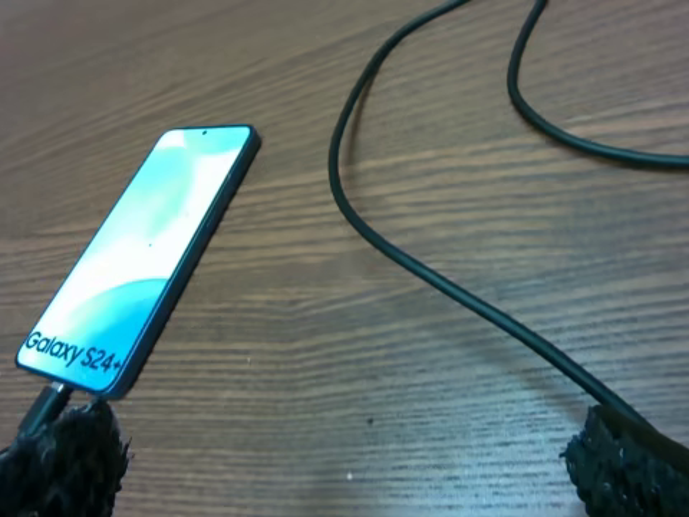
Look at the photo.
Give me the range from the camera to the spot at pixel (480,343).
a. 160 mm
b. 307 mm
a.
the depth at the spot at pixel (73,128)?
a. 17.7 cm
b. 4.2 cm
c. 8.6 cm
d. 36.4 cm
d.
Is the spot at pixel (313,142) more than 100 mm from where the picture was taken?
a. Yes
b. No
a.
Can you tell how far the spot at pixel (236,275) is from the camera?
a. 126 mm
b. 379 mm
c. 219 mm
c.
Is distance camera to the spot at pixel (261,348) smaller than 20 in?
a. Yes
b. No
a.
